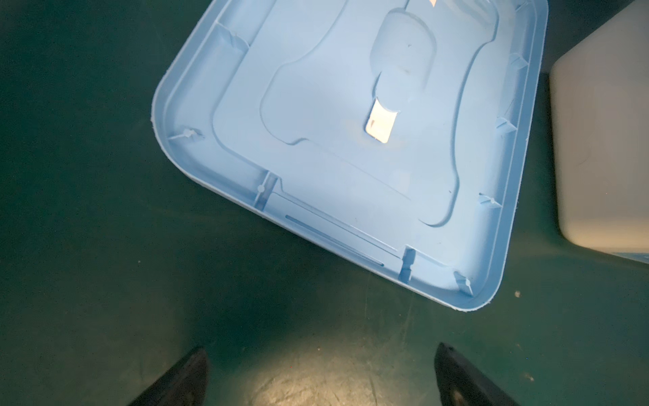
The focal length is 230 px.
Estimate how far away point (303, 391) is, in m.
0.13
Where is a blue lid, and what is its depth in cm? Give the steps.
Position in the image: (348, 114)
Edge pixels: (154, 97), (524, 158)
Size in pixels = √((524 − 154)² + (158 − 97)²) = 375 px
True size ≈ 26.7 cm
Distance from the camera = focal length × true size / size in pixels = 230 × 26.7 / 375 = 16.4 cm
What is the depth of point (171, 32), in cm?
13.7
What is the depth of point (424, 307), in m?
0.16
